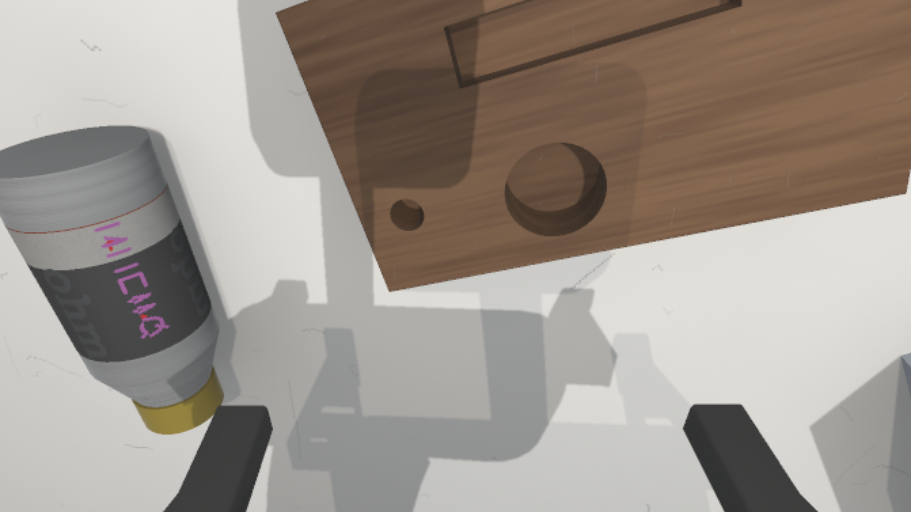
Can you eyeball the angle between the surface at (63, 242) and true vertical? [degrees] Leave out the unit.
74
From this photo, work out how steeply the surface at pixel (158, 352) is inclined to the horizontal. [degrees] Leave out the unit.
42
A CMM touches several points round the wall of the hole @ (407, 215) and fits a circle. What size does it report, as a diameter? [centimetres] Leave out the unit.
1.0
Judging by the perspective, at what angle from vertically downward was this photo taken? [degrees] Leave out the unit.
30
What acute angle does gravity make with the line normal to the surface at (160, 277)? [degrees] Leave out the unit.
66
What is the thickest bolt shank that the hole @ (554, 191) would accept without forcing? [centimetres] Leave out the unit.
2.6
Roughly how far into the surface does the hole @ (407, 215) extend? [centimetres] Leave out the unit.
1.5
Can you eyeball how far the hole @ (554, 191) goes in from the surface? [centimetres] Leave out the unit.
1.6
